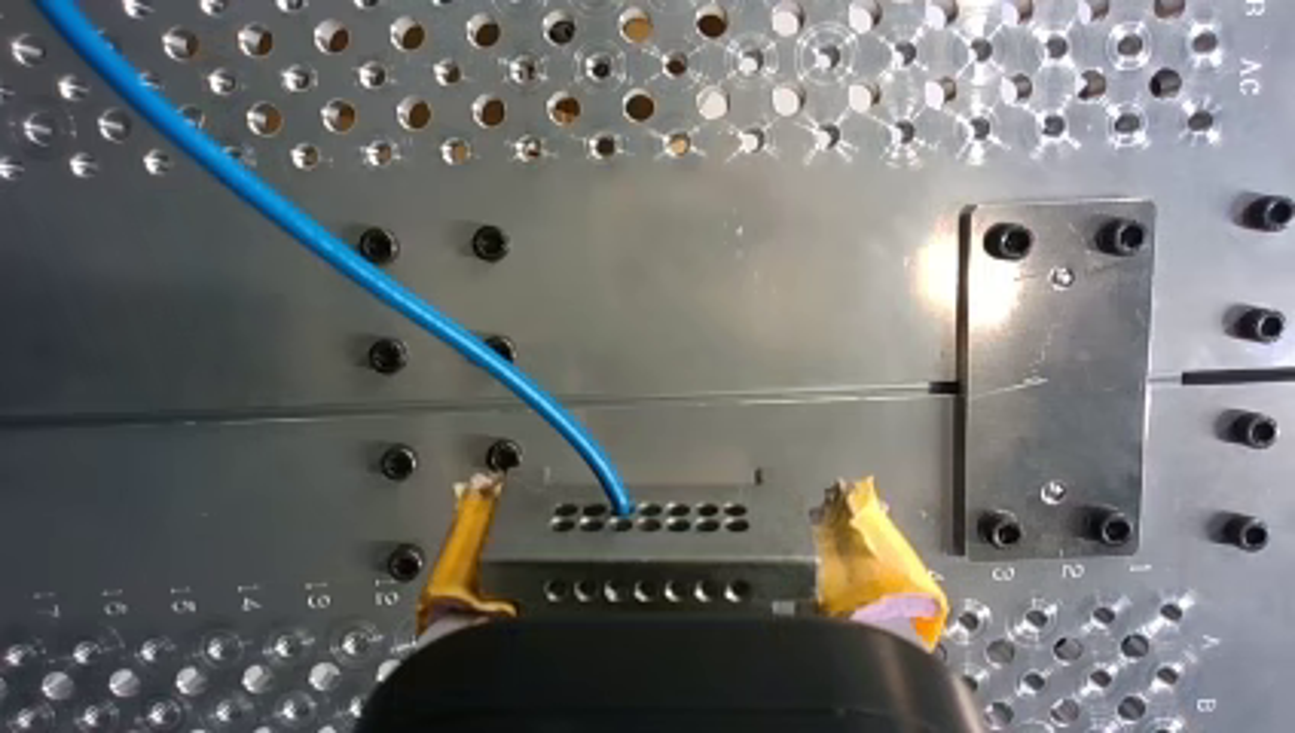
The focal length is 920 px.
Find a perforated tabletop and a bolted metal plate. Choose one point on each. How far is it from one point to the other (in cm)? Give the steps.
Perforated tabletop: at (184, 642), depth ≈ 27.2 cm
Bolted metal plate: at (1055, 374), depth ≈ 25.5 cm
Offset in the image plane ≈ 26.1 cm
Depth offset = 27.2 - 25.5 = 1.7 cm
Straight-line distance = √(offset in the image plane² + depth offset²) = √(26.1² + 1.7²) = 26.2 cm
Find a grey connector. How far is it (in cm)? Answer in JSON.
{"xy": [649, 517], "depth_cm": 11.4}
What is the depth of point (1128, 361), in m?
0.253
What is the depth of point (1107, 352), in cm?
25.3
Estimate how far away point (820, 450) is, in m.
0.263
